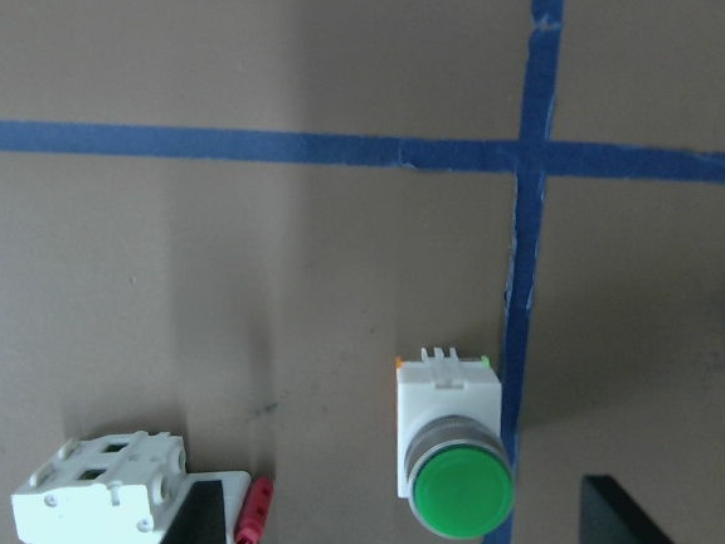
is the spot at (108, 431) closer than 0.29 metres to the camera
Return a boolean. true
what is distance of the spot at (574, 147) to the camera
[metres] Its depth is about 0.188 metres.
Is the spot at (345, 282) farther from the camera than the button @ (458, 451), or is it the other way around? Looks like the spot at (345, 282).
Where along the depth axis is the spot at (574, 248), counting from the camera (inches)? Estimated at 7.7 inches.
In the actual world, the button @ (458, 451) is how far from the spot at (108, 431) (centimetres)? Best guess: 13.0 centimetres.
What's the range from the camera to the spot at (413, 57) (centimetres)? It's 18.4 centimetres away.
